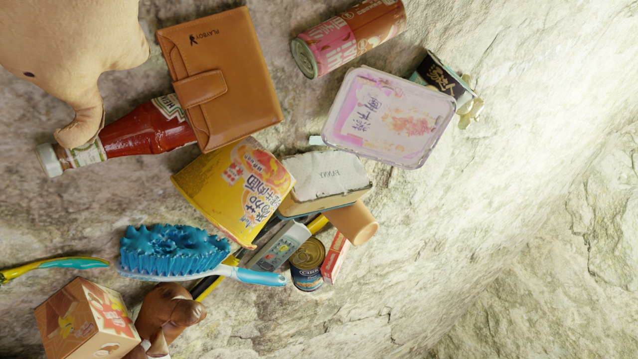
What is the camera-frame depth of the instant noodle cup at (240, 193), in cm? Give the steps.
Edges: (176, 173), (255, 248)
Actual size parallel to the image plane ≈ 14.2 cm
Apparent size = √((255 − 176)² + (248 − 173)²) = 109 px
Focal length ≈ 460 px
Distance from the camera = focal length × actual size / apparent size = 460 × 14.2 / 109 = 59.9 cm
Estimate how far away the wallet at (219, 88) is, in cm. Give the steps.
Edges: (199, 18), (239, 139)
Actual size parallel to the image plane ≈ 13.6 cm
Apparent size = √((239 − 199)² + (139 − 18)²) = 127 px
Distance from the camera = focal length × actual size / apparent size = 460 × 13.6 / 127 = 49.3 cm
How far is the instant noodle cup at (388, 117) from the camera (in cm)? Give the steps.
Edges: (333, 101), (440, 138)
Actual size parallel to the image plane ≈ 17.0 cm
Apparent size = √((440 − 333)² + (138 − 101)²) = 113 px
Distance from the camera = focal length × actual size / apparent size = 460 × 17.0 / 113 = 69.2 cm
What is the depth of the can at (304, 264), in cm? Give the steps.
Edges: (311, 236), (307, 292)
Actual size parallel to the image plane ≈ 11.4 cm
Apparent size = √((311 − 307)² + (292 − 236)²) = 56 px
Distance from the camera = focal length × actual size / apparent size = 460 × 11.4 / 56 = 93.6 cm
